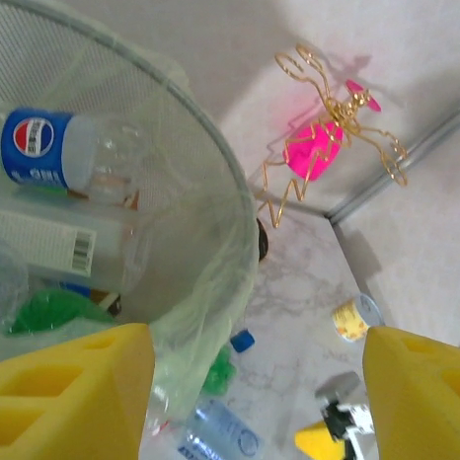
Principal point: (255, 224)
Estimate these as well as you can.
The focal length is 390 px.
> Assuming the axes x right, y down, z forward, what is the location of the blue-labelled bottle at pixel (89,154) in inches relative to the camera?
(-4.8, -2.0, 11.0)
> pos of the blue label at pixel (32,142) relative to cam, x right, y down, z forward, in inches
(-5.9, -2.2, 10.2)
